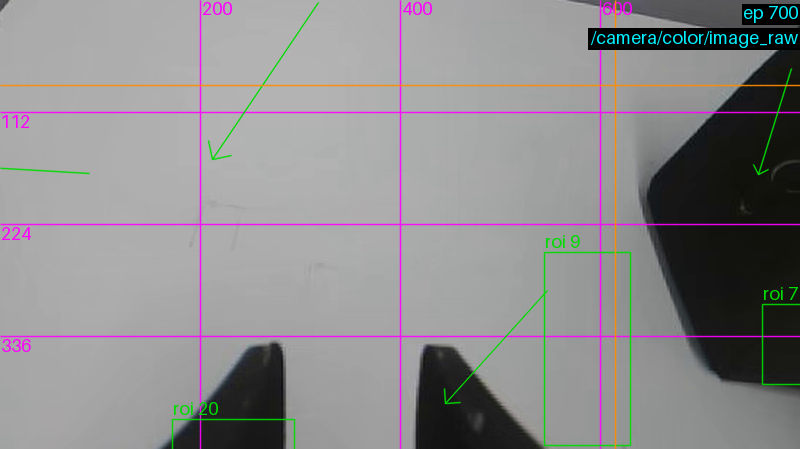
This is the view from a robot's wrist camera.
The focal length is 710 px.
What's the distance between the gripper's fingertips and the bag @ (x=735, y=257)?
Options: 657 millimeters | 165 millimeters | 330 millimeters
330 millimeters
